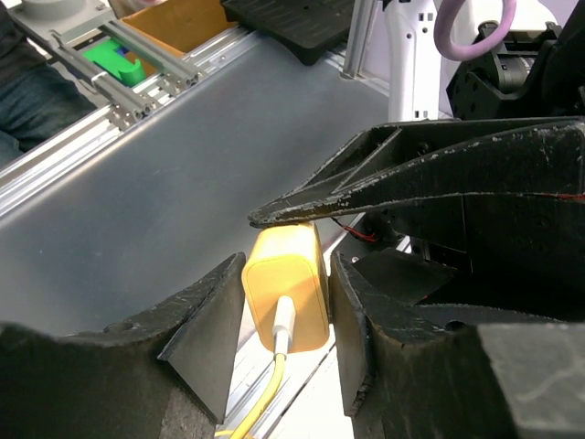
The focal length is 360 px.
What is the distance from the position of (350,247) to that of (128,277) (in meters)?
0.322

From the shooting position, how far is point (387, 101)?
2.324ft

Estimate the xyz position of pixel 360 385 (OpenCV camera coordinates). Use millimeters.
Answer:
(12, 33, 71)

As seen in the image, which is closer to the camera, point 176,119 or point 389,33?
point 389,33

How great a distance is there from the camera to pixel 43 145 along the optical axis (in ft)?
2.013

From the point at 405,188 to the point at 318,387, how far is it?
0.384 m

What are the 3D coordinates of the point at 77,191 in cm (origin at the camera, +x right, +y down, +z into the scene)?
(-35.8, -4.2, 57.1)

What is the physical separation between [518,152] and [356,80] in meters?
0.677

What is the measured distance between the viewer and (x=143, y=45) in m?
0.723

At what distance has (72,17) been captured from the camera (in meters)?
0.710

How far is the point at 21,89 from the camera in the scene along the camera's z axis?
796mm

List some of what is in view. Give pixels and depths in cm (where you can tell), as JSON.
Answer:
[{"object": "plug", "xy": [285, 287], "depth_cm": 12.9}, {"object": "yellow cable", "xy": [265, 402]}]

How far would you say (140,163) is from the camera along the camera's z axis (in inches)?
23.75

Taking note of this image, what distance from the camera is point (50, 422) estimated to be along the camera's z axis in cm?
4.1

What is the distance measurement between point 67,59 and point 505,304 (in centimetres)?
83.5

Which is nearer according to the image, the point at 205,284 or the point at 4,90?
the point at 205,284

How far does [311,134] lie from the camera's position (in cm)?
65.3

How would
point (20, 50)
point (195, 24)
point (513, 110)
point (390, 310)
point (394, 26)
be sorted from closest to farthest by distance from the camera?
point (390, 310)
point (513, 110)
point (394, 26)
point (20, 50)
point (195, 24)
